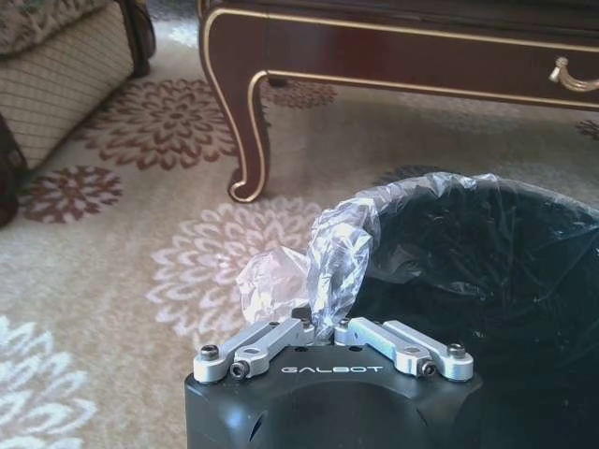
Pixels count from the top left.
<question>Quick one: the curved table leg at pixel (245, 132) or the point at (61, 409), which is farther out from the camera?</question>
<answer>the curved table leg at pixel (245, 132)</answer>
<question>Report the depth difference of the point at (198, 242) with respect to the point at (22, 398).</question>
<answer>25.2 centimetres</answer>
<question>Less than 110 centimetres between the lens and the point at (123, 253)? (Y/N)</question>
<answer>Y</answer>
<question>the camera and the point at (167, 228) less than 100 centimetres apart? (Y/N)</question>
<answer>Y</answer>
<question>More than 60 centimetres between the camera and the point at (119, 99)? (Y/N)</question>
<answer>Y</answer>
